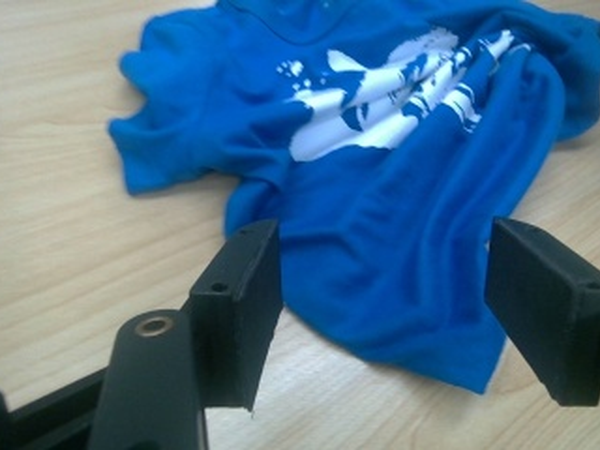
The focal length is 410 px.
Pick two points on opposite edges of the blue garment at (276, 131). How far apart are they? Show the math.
True size ≈ 19.4 cm
Opposite edges: (141, 92), (516, 200)
Apparent size = √((516 - 141)² + (200 - 92)²) = 390 px
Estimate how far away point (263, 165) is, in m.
0.19
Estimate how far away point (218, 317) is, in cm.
7.2
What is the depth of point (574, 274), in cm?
7.3
